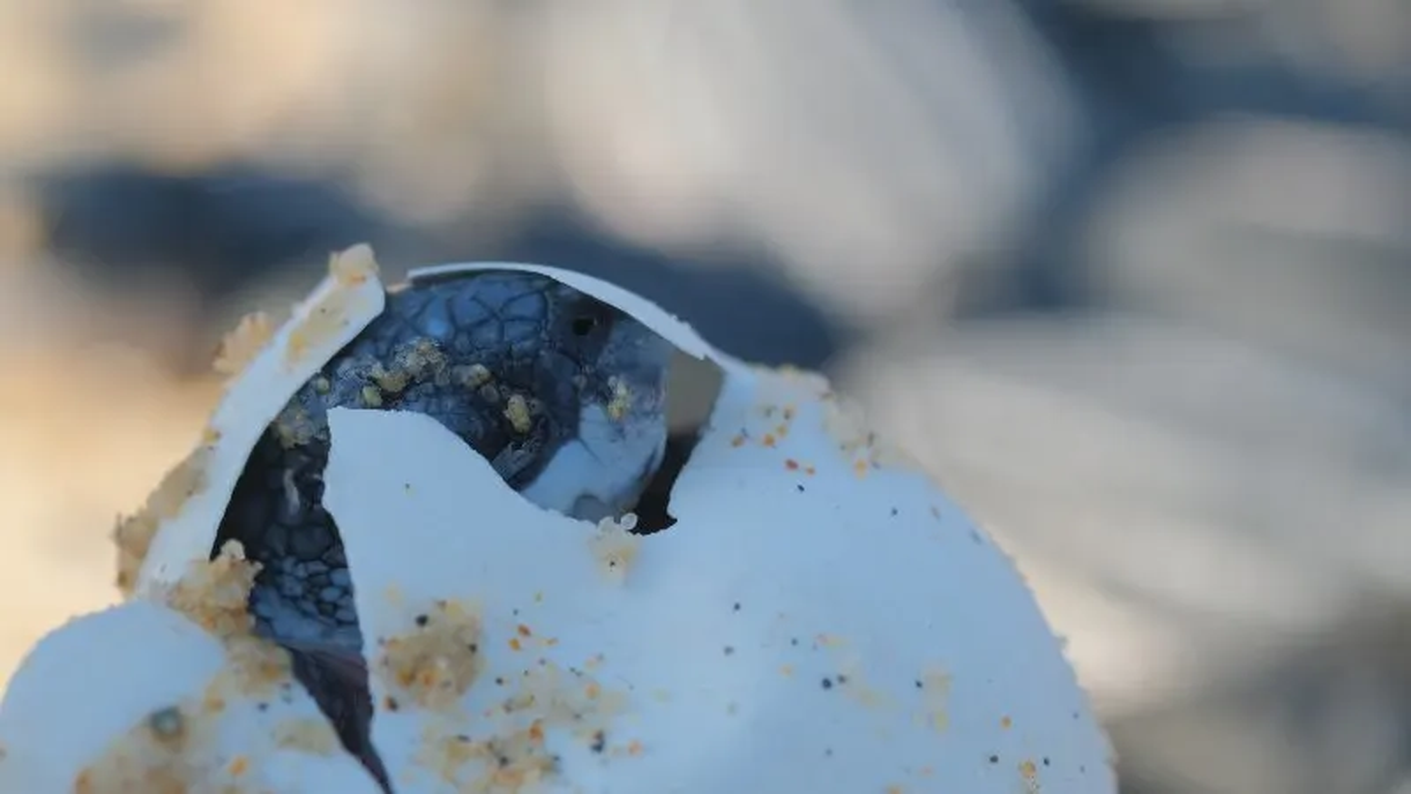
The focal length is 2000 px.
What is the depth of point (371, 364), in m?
0.08
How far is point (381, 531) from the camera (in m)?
0.07
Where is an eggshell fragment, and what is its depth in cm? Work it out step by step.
Location: (256, 411)
Endpoints: (136, 588), (369, 249)
Span in the image = sqrt((369 - 136)^2 + (588 - 249)^2) = 411 px
True span ≈ 1.6 cm
Distance from the camera = focal length * true span / span in the image = 2000 * 1.6 / 411 = 7.8 cm
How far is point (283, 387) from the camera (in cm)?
7.7
